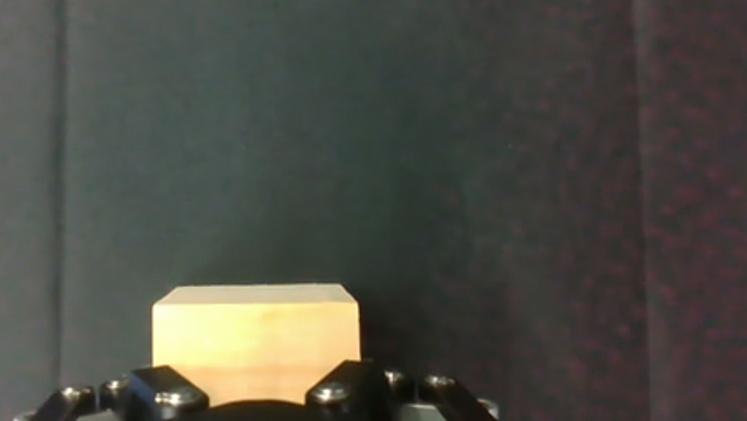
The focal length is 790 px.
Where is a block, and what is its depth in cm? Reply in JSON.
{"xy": [253, 339], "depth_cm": 18.9}
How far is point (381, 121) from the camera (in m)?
0.293
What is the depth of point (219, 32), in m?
0.298
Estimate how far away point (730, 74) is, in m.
0.291
